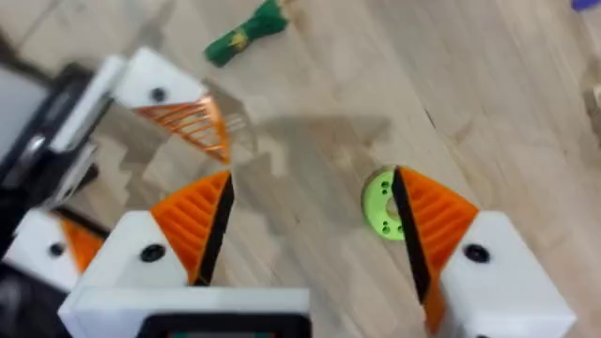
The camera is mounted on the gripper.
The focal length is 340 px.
Estimate the distance between the camera and the point at 496,59. Measure in centimeters. Use a full sentence.
Answer: The distance from the camera to the point at 496,59 is 43.6 cm.
Which has the larger depth value, the holder located at 374,205 or the point at 162,260? Use a full sentence.
Answer: When the holder located at 374,205 and the point at 162,260 are compared by camera distance, the farther is the holder located at 374,205.
How much distance lies between the green vegetable located at 247,34 and the point at 496,59, point to point? Measure in centimeters. Use a full sentence.
Answer: Measured in 3D, the distance from the green vegetable located at 247,34 to the point at 496,59 is 31.3 cm.
Estimate, in the real 3D scene, the distance from the point at 356,200 to the holder located at 374,205. Measure in centimeters. Use a full sentence.
Answer: Measured point to point, the point at 356,200 and the holder located at 374,205 are 2.7 cm apart.
Compared to the point at 141,84, how much farther from the lens is the point at 356,200? Measure in centimeters. Use a full sentence.
Answer: The front-to-back separation from the point at 141,84 back to the point at 356,200 is 20.8 cm.
I'd like the distance from the camera to the green vegetable located at 247,34. Measure in centimeters. Use a full sentence.
Answer: Relative to the camera, the green vegetable located at 247,34 sits at a depth of 39.0 cm.
